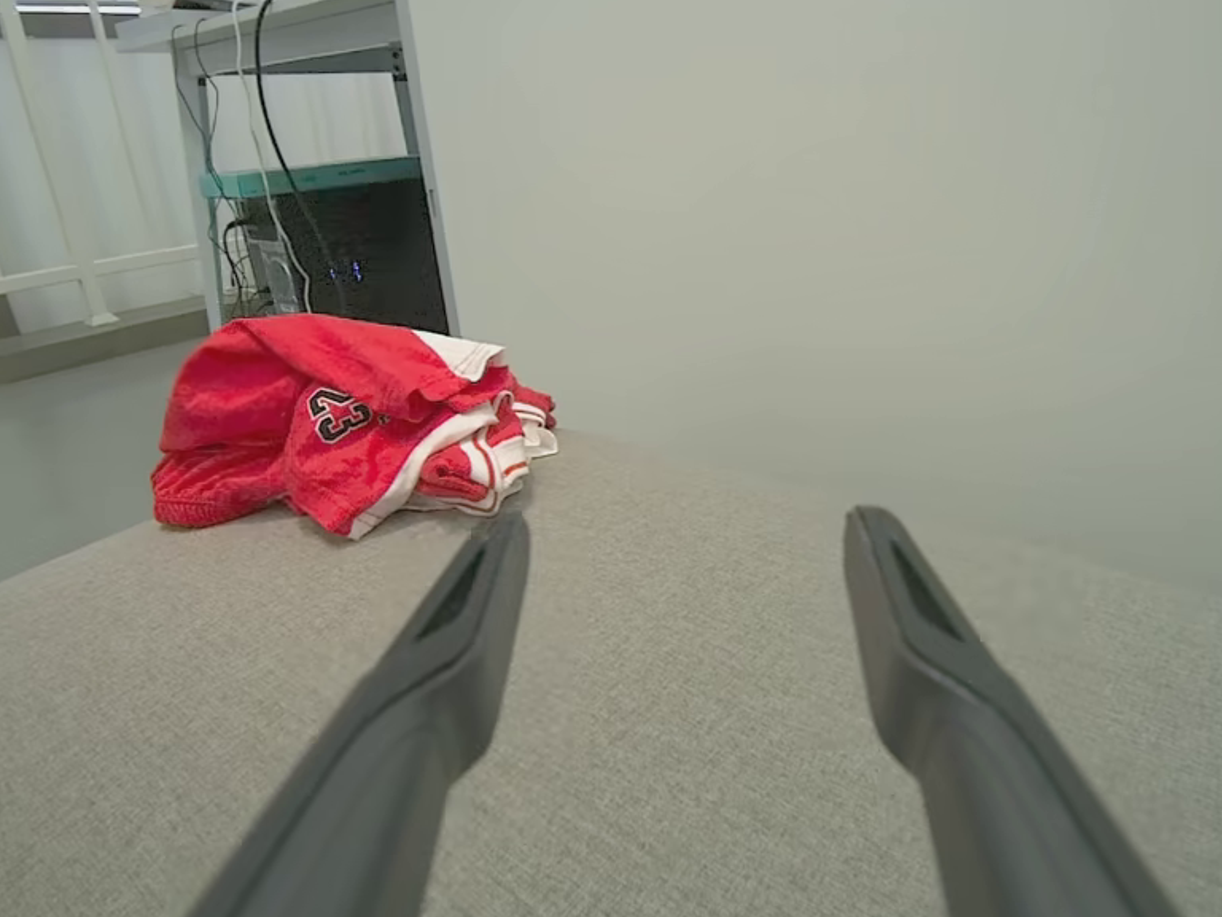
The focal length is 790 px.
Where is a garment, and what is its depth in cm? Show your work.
Location: (346, 417)
Endpoints: (165, 414), (555, 441)
Apparent size = √((555 - 165)² + (441 - 414)²) = 391 px
Real size ≈ 23.9 cm
Distance = focal length · real size / apparent size = 790 · 23.9 / 391 = 48.3 cm
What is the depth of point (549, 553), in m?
0.41
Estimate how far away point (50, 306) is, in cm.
195.3
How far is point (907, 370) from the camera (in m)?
0.71
